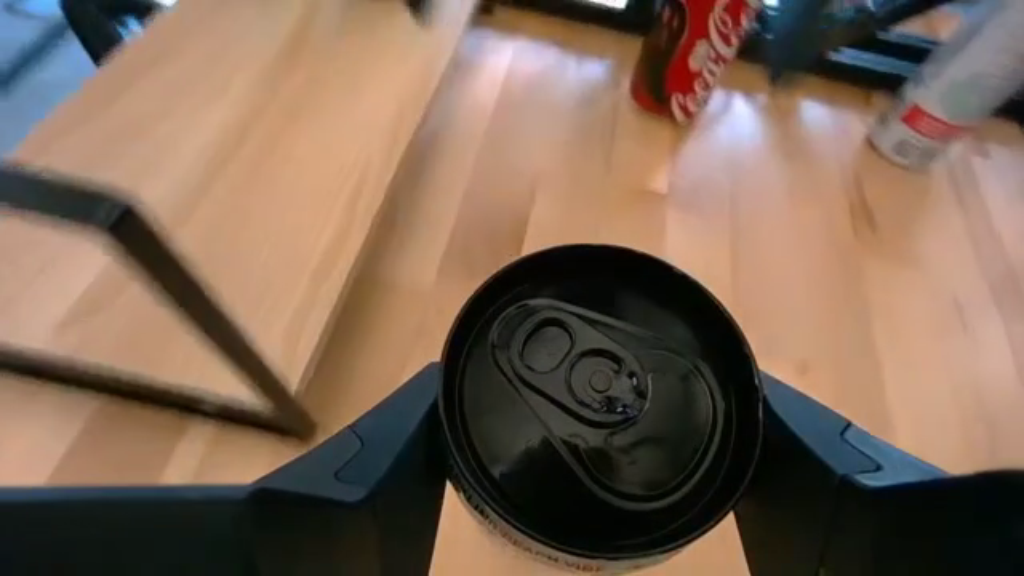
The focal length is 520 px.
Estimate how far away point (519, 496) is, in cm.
8.3
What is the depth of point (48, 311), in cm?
23.3
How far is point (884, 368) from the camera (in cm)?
31.9
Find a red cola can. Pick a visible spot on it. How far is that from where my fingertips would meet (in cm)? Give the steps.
Where the fingertips would meet: at (564, 384), depth ≈ 11.0 cm
Red cola can: at (701, 26), depth ≈ 34.5 cm
Forward = object depth − fingertip depth = 34.5 − 11.0 = 23.5 cm
Right of the fingertips ≈ 11.4 cm
Down from the fingertips ≈ -19.9 cm
Straight-line distance = √(forward² + right² + down²) = √(23.5² + 11.4² + (-19.9)²) = 32.8 cm
